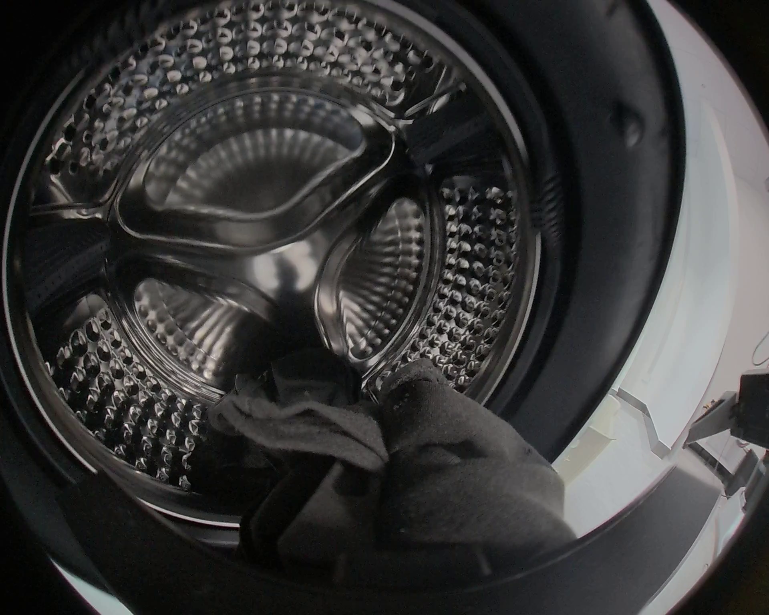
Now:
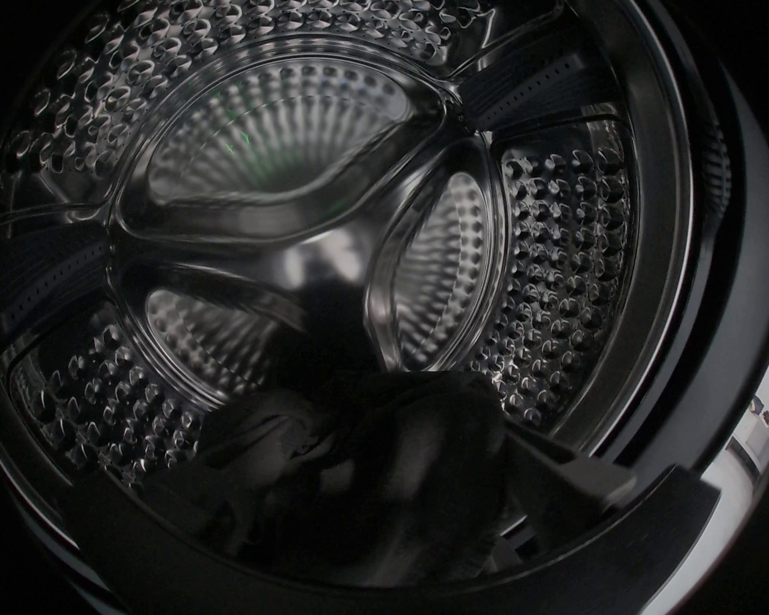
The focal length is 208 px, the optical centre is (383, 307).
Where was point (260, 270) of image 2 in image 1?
[234, 269]
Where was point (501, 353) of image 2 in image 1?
[430, 345]
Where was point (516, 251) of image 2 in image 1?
[446, 263]
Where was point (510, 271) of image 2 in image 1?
[441, 278]
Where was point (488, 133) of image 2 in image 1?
[429, 166]
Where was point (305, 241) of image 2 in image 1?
[273, 250]
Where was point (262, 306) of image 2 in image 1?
[234, 298]
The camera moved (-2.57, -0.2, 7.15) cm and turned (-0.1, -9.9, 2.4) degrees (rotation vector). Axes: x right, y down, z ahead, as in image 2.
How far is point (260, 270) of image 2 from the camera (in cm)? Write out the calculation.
In image 1: (234, 269)
Lens distortion: too large to triangulate
Estimated depth ≈ 16.6 cm
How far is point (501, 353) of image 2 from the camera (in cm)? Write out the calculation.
In image 1: (430, 345)
Lens distortion: too large to triangulate
Estimated depth ≈ 27.4 cm
